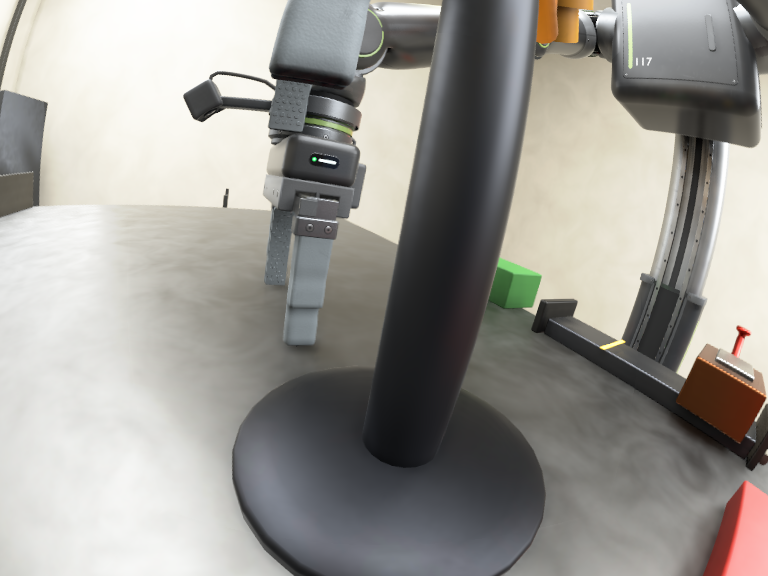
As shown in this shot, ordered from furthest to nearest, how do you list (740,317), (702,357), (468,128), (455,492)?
(740,317) → (702,357) → (455,492) → (468,128)

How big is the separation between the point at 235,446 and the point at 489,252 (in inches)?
4.50

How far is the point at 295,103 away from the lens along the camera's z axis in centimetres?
16.5

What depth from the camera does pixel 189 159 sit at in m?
1.910

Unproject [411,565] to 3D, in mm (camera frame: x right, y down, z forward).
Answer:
(8, 81, 71)

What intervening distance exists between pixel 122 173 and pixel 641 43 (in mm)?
2702

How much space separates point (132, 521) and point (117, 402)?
0.069m

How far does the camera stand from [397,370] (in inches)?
3.93

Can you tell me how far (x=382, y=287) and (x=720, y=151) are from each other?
71.6 cm

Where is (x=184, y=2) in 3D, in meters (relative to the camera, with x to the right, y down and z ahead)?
(-1.441, -2.062, 1.400)

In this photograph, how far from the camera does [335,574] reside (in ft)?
0.220

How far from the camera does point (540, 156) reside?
9.102 ft

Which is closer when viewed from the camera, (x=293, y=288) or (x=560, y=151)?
(x=293, y=288)

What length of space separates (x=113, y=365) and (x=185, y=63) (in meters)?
2.526

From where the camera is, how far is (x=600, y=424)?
166mm

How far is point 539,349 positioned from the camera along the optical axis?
0.884 ft

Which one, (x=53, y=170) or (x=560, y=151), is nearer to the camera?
(x=53, y=170)

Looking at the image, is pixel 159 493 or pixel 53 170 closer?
pixel 159 493

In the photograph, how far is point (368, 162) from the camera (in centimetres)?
252.1

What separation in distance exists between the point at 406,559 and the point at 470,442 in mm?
64

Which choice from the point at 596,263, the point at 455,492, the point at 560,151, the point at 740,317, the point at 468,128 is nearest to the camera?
the point at 468,128

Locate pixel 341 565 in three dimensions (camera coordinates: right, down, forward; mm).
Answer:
(-12, 79, 70)

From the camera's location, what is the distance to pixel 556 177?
8.638ft
